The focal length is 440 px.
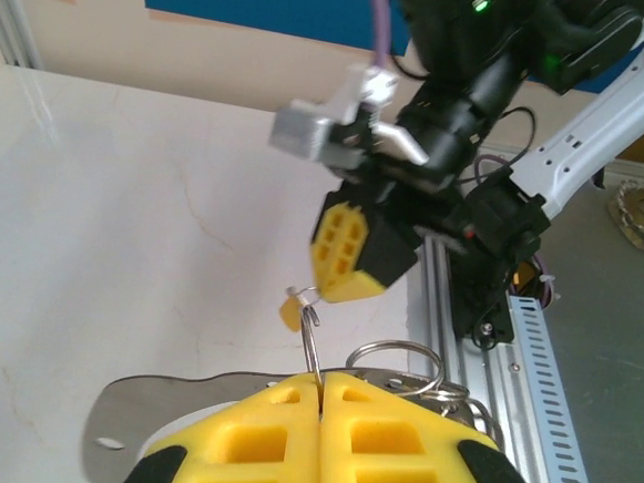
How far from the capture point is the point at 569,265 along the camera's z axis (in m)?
0.61

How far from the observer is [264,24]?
0.68 m

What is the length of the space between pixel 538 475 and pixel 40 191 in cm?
66.5

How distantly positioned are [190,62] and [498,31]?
2.052ft

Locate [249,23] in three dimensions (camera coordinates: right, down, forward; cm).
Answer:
(-11.4, -34.4, 67.7)

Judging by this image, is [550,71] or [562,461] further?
[562,461]

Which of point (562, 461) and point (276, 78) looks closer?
point (562, 461)

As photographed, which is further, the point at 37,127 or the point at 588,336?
the point at 37,127

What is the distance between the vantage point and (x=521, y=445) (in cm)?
43.7

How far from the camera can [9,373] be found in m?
0.41

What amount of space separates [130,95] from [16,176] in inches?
9.40

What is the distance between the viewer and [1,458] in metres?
0.37

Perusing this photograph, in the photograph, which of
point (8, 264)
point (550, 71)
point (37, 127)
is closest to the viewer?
point (550, 71)

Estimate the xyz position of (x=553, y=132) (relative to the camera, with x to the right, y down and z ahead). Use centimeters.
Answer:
(40.1, -18.9, 75.2)

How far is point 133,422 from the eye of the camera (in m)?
0.40

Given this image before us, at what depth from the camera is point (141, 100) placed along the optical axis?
28.62 inches

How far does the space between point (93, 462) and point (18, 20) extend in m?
0.72

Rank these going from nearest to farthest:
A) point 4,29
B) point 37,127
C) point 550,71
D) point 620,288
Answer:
point 550,71, point 620,288, point 37,127, point 4,29

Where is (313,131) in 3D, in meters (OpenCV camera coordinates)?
(-0.005, -0.056, 0.221)

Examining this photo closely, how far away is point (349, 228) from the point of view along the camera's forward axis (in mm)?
273

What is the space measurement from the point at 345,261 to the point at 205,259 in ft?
0.97

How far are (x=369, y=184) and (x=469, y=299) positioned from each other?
0.32 m

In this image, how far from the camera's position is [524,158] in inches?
18.27
